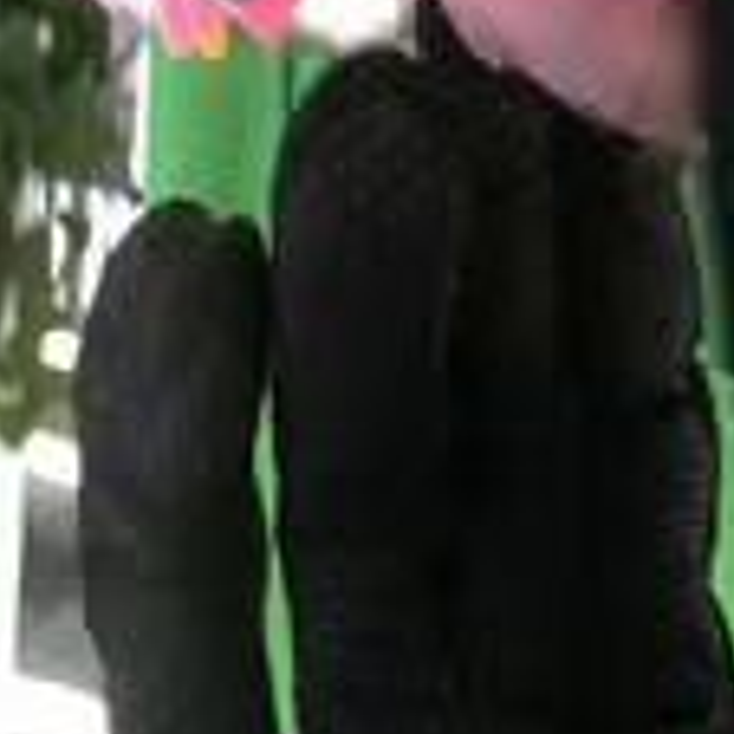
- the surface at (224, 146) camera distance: 1301 mm
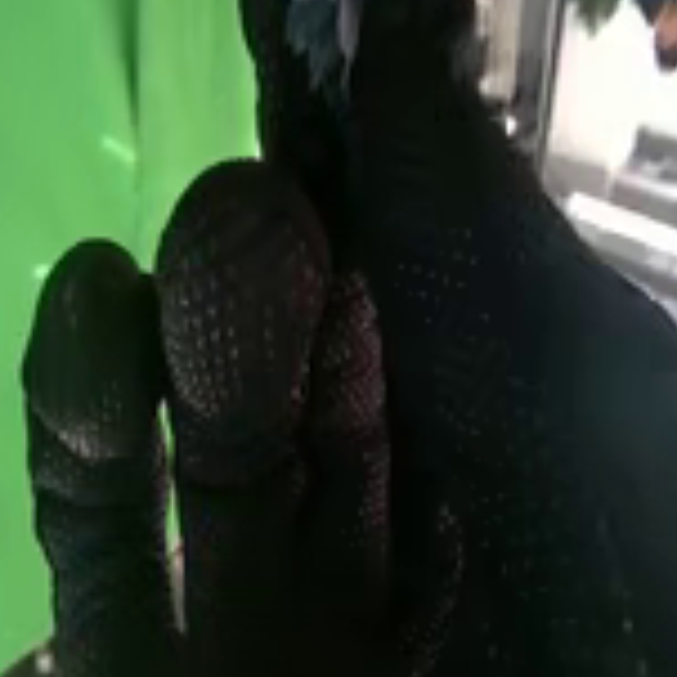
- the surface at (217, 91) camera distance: 1234 mm
